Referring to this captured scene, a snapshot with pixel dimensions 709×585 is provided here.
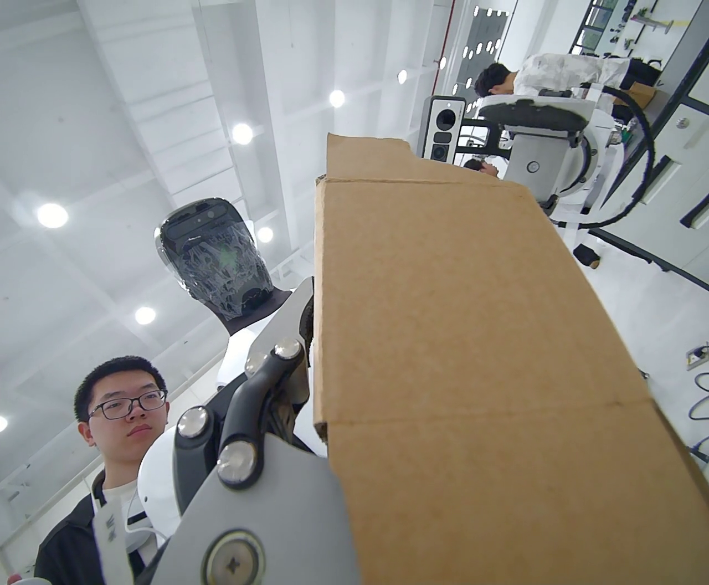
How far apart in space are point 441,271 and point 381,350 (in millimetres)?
32

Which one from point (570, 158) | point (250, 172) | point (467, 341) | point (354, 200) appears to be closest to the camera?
point (467, 341)

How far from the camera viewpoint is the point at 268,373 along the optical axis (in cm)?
8.0

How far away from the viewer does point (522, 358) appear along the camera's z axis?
0.066 meters

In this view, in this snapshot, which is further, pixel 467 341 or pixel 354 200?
pixel 354 200

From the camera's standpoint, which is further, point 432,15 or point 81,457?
point 432,15

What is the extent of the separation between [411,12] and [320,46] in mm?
2148

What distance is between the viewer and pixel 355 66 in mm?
4255

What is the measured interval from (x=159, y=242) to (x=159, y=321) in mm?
4393

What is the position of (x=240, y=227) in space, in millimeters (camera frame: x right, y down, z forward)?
(-196, -104, 489)

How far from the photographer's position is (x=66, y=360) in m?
3.376

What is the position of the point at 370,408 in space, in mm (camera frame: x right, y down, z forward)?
(6, 28, 61)

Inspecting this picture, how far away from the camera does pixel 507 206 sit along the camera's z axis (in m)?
0.096

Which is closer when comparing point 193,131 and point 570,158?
point 570,158

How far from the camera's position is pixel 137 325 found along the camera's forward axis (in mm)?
3811

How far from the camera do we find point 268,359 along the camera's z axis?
86 mm

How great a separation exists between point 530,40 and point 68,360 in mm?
9018

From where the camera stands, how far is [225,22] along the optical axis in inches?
126.54

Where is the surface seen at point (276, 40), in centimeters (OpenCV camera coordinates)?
(-93.9, -327.7, 340.9)

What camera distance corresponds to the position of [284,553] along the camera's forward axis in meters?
0.046

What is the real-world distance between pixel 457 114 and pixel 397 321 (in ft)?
0.815

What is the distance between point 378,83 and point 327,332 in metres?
5.887

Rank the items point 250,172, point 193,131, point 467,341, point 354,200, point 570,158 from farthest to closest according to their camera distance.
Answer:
point 250,172 > point 193,131 > point 570,158 > point 354,200 > point 467,341
